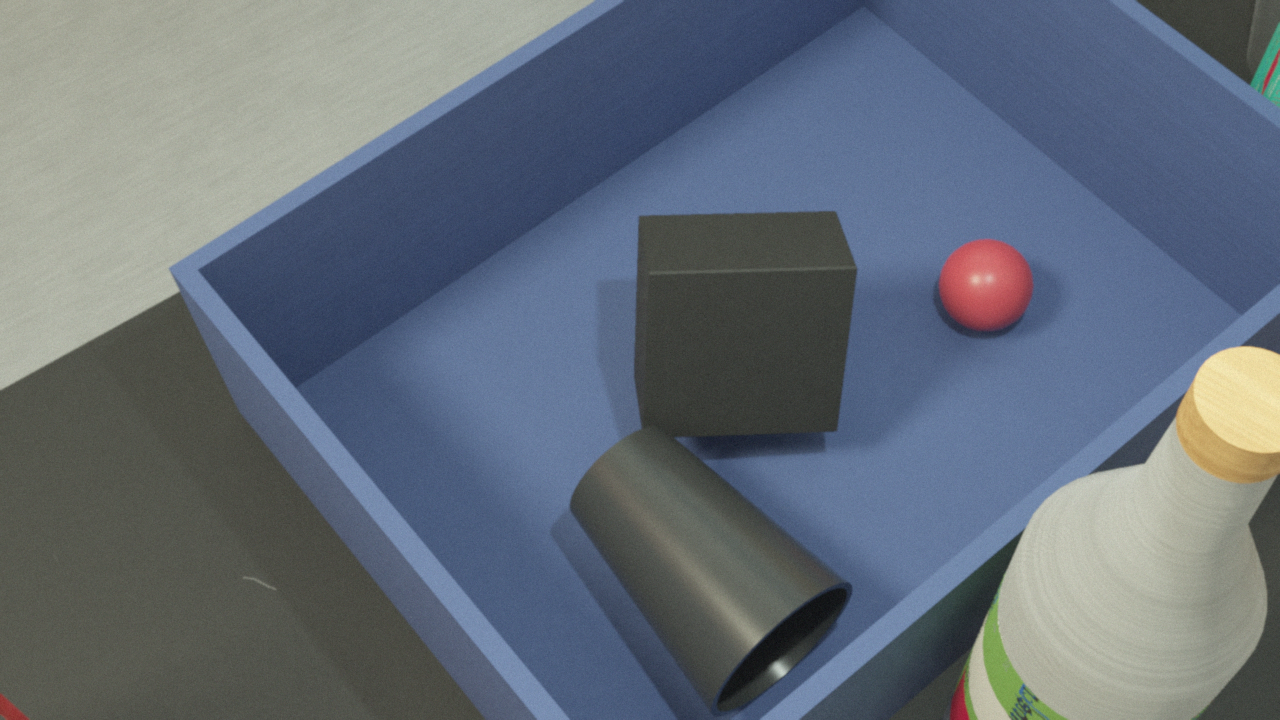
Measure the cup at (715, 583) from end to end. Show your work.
Real size: about 12.1 cm
Edge pixels: (594, 462), (796, 664)
Size in the image = sqrt((796 - 594)^2 + (664 - 462)^2) = 286 px
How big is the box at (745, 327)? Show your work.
Real size: about 9.5 cm
Edge pixels: (745, 213), (745, 434)
Size in the image = 434 - 213 = 221 px
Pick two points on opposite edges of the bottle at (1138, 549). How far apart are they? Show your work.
Real size: about 7.1 cm
Edge pixels: (1040, 506), (1266, 605)
Size in the image = sqrt((1266 - 1040)^2 + (605 - 506)^2) = 247 px
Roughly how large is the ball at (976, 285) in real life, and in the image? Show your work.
Real size: about 4.2 cm
Edge pixels: (939, 285), (1032, 285)
Size in the image = 1032 - 939 = 93 px
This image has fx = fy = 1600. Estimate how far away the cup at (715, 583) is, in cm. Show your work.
Distance = focal length * real size / size in the image = 1600 * 12.1 / 286 = 67.7 cm
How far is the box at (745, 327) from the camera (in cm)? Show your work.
Distance = focal length * real size / size in the image = 1600 * 9.5 / 221 = 68.8 cm
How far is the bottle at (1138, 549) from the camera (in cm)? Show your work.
Distance = focal length * real size / size in the image = 1600 * 7.1 / 247 = 46.0 cm
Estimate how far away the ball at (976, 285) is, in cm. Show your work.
Distance = focal length * real size / size in the image = 1600 * 4.2 / 93 = 72.3 cm
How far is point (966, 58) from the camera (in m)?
0.815
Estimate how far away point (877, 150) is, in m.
0.813
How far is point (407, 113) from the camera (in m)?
1.759
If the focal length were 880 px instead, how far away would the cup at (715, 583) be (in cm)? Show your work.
Distance = focal length * real size / size in the image = 880 * 12.1 / 286 = 37.2 cm
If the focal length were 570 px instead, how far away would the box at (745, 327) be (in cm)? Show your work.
Distance = focal length * real size / size in the image = 570 * 9.5 / 221 = 24.5 cm
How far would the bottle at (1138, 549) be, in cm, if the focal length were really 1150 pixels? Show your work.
Distance = focal length * real size / size in the image = 1150 * 7.1 / 247 = 33.1 cm
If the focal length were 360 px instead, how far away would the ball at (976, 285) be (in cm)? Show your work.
Distance = focal length * real size / size in the image = 360 * 4.2 / 93 = 16.3 cm
